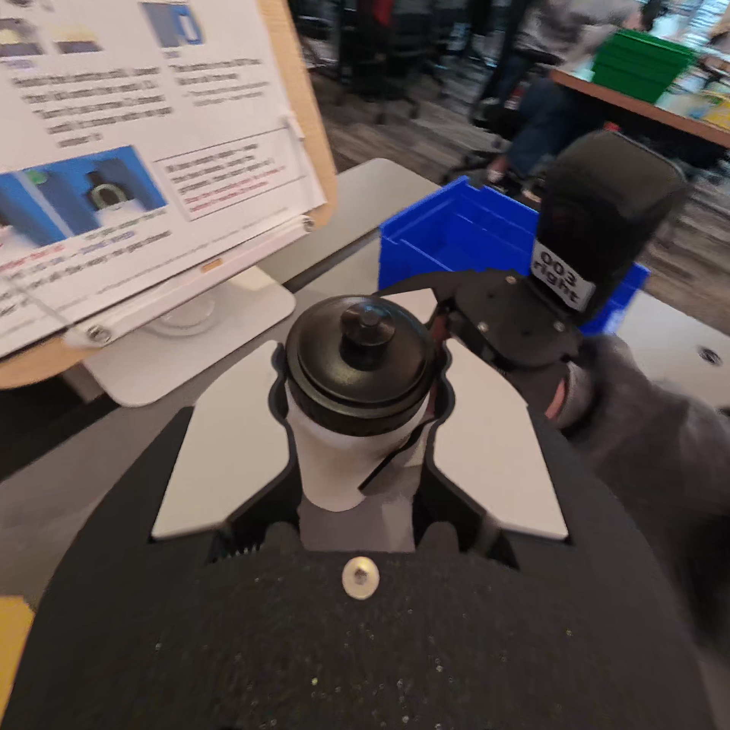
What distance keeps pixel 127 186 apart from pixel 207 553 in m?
0.247

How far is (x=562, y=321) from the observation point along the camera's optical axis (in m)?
0.175

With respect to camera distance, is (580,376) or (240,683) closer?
(240,683)

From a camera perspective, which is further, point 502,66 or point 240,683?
point 502,66

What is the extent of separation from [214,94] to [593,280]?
286 mm

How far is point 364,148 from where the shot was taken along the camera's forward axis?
2194 millimetres

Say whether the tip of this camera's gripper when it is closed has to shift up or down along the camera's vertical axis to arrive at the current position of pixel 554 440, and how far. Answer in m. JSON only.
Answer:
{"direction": "down", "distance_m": 0.029}

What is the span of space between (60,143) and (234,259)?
0.354 ft

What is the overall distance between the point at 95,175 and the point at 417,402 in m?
0.240

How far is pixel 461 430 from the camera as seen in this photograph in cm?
8.1

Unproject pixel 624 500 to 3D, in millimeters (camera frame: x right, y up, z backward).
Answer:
(231, -120, -273)

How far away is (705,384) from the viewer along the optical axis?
433mm

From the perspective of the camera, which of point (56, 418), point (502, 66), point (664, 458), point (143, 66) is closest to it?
point (143, 66)

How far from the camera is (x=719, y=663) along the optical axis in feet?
0.842

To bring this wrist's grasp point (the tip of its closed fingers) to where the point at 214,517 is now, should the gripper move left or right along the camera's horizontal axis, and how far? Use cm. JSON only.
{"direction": "left", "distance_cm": 2.9}

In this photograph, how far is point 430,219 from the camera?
17.66 inches

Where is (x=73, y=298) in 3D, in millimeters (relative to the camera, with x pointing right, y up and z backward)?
(-183, 42, -192)

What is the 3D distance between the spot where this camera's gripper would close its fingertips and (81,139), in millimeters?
213

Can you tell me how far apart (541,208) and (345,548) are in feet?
0.916

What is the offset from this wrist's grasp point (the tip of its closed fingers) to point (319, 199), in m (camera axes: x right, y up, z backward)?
(-0.045, 0.158, -0.167)

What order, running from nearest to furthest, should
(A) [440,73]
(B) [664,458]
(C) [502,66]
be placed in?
(B) [664,458]
(C) [502,66]
(A) [440,73]

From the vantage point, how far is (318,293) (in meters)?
0.427

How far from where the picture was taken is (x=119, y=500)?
0.064 m

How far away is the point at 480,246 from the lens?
495mm

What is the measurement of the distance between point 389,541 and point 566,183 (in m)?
0.280

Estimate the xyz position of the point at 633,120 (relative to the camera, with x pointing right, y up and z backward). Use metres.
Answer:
(1.045, 0.950, -1.192)

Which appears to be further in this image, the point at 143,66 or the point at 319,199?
the point at 319,199
